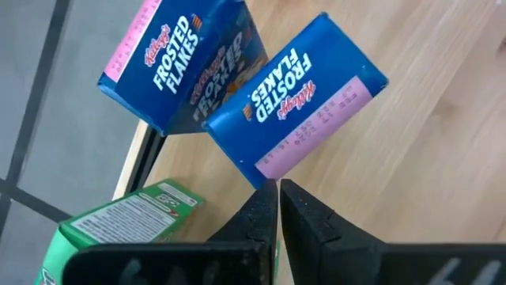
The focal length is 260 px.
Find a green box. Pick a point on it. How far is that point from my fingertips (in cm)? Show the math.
Where the fingertips would meet: at (279, 189), depth ≈ 11.0 cm
Green box: at (126, 222), depth ≈ 15.6 cm
Forward = object depth - fingertip depth = 15.6 - 11.0 = 4.6 cm
Right of the fingertips ≈ -8.9 cm
Down from the fingertips ≈ 2.8 cm
Total distance = sqrt(forward^2 + right^2 + down^2) = sqrt(4.6^2 + (-8.9)^2 + 2.8^2) = 10.4 cm
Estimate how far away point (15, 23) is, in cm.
128.6
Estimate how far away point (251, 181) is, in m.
0.11
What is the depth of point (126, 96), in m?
0.12
